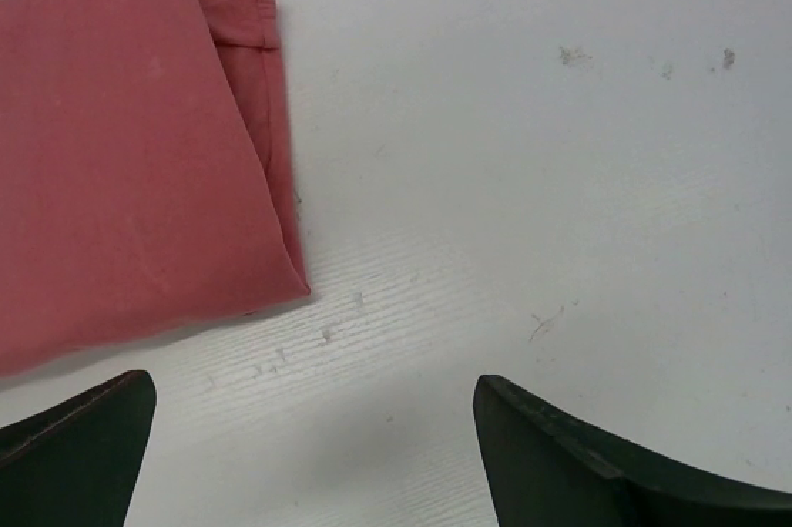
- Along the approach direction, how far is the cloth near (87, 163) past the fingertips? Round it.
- 7 inches forward.
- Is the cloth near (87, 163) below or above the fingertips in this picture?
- In the picture, the cloth near (87, 163) is above the fingertips.
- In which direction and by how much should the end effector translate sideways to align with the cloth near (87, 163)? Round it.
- Approximately 5 inches to the left.
